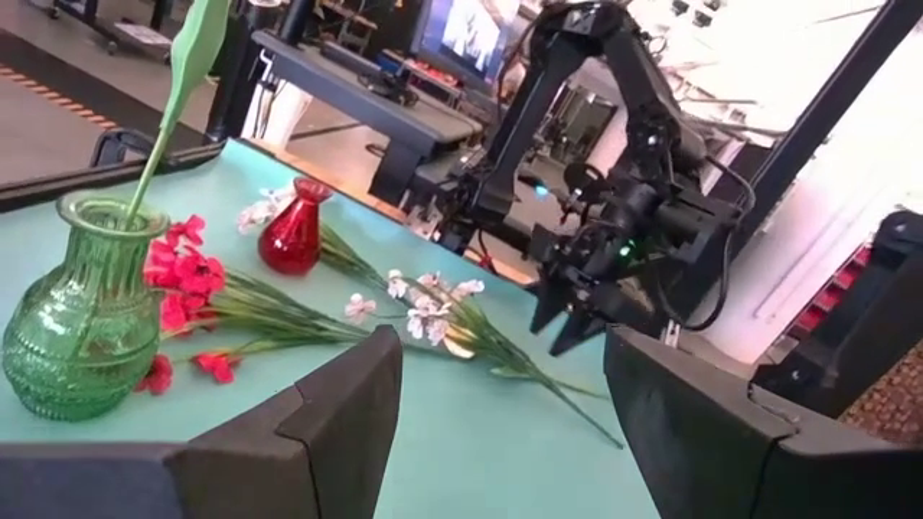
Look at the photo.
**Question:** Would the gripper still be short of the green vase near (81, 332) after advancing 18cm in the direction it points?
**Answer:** no

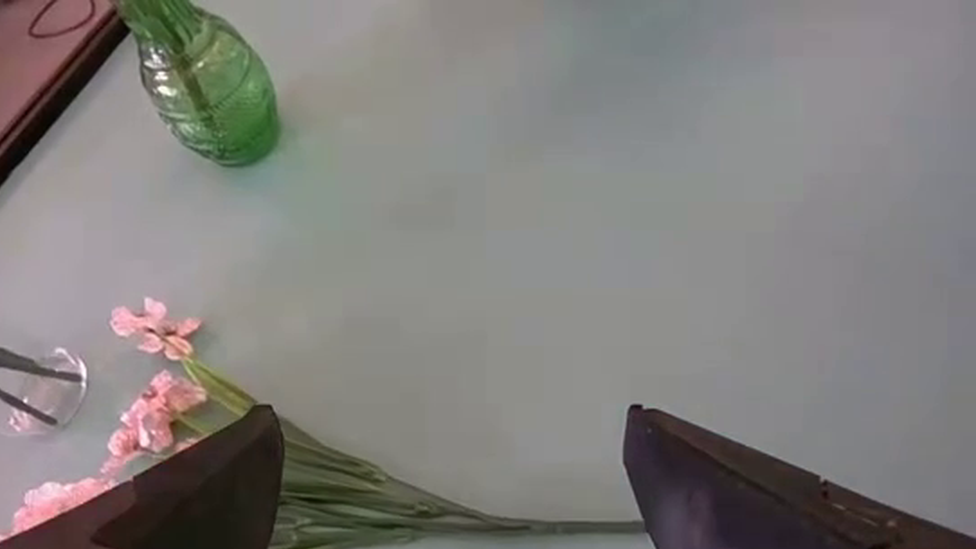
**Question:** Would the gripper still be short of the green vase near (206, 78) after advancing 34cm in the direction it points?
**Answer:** no

